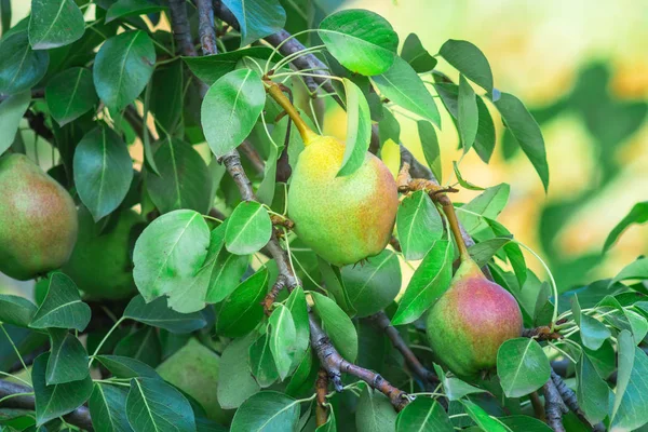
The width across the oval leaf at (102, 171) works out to 3.8 centimetres.
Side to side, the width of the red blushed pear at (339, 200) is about 5.6 centimetres.
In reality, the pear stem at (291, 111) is 0.6 centimetres wide.
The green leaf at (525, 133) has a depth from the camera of 88.7 centimetres.
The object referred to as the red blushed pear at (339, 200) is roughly 10.5 centimetres long.
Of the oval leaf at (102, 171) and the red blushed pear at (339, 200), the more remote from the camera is the oval leaf.
